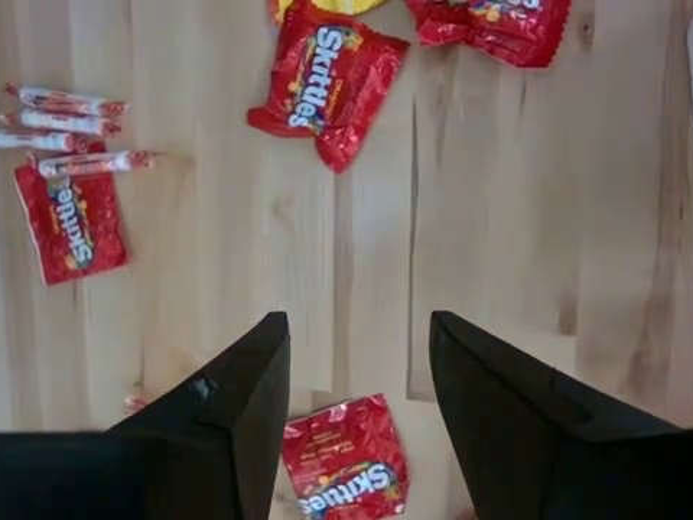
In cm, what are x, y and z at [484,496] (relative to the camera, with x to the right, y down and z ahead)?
(2.5, 4.3, 8.6)

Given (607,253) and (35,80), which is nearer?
(607,253)

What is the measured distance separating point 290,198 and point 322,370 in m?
0.10

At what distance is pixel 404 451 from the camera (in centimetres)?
27.7

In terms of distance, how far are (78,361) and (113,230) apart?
101 millimetres

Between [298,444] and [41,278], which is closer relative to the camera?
[298,444]

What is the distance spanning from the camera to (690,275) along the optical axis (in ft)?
0.78

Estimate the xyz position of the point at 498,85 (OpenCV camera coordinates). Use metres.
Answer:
(0.079, -0.090, 0.246)

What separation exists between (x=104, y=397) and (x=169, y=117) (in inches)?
7.72

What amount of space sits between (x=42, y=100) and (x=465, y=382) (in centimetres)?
32.3

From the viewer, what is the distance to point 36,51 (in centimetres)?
30.1

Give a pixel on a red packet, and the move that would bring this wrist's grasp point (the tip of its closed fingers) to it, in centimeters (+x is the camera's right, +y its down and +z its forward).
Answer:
(344, 455), offset (-0.7, 9.7, 16.8)

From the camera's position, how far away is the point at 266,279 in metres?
0.28

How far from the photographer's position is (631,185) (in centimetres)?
23.8

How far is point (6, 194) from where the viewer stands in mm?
318

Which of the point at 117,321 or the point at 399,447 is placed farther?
the point at 117,321

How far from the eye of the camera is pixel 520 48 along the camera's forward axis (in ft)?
0.74

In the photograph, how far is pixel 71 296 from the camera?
31.6 centimetres
